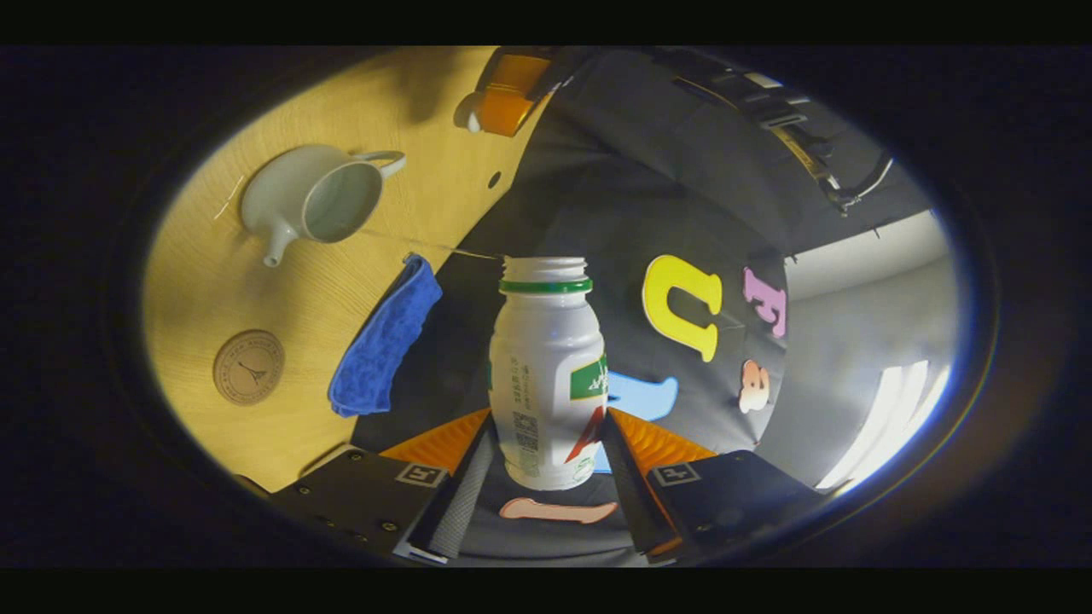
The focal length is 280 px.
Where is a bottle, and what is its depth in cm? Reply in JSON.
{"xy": [548, 356], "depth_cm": 10.5}
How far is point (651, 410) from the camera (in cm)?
53.8
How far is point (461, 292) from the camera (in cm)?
54.0
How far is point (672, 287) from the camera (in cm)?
67.7
